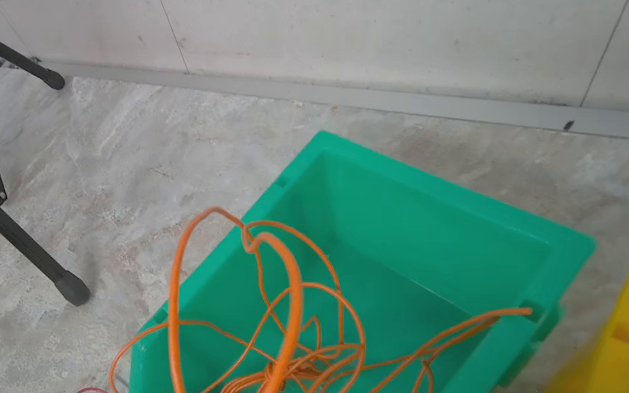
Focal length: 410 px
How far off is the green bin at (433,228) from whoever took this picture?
22.5 centimeters
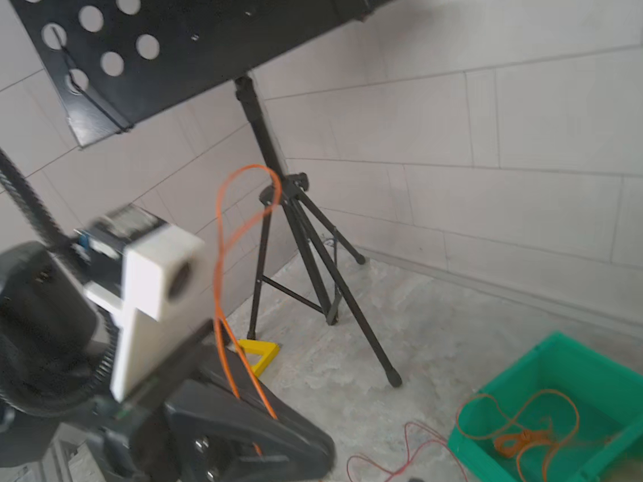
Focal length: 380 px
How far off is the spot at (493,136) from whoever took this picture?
58.9 centimeters
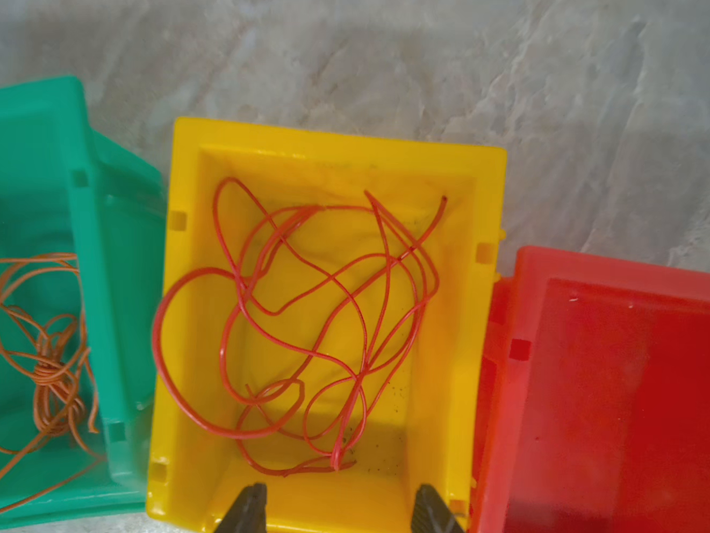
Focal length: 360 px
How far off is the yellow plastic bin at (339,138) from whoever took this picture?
13.3 centimeters
